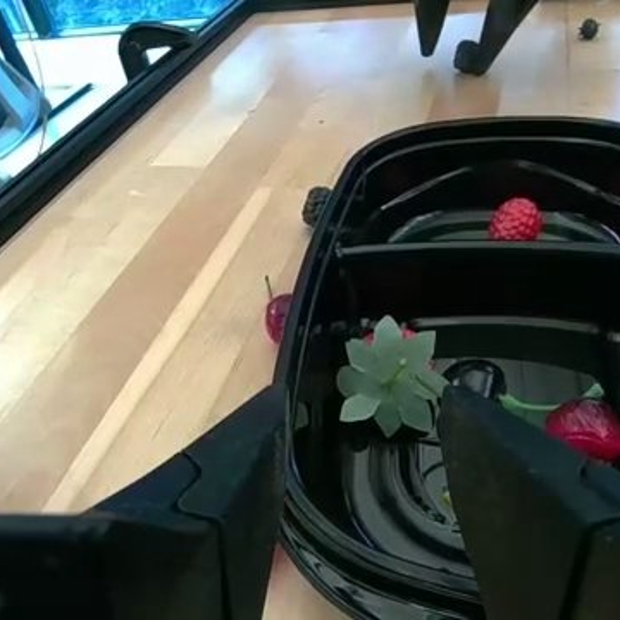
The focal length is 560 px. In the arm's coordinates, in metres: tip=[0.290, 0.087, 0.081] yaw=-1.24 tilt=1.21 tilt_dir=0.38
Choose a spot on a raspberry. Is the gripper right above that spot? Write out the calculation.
Raspberry: at (514, 219)
Where the gripper would land: (391, 599)
Offset right in the image ~ 0.076 m
Offset up in the image ~ 0.164 m
Image right, in the arm's axes = (cos(yaw), sin(yaw)) = (cos(-1.24), sin(-1.24)) = (0.325, -0.946)
Image up, in the arm's axes = (-sin(yaw), cos(yaw)) = (0.946, 0.325)
Move = offset right * image right + offset up * image up = 0.076 * (0.325, -0.946) + 0.164 * (0.946, 0.325) = (0.180, -0.019) m
Goal = tip + move = (0.290, 0.087) + (0.180, -0.019) = (0.470, 0.068) m
Length of the move = sqrt(0.180**2 + (-0.019)**2) = 0.181 m
Lined up (within 0.02 m)? 0.181 >= 0.02, so no
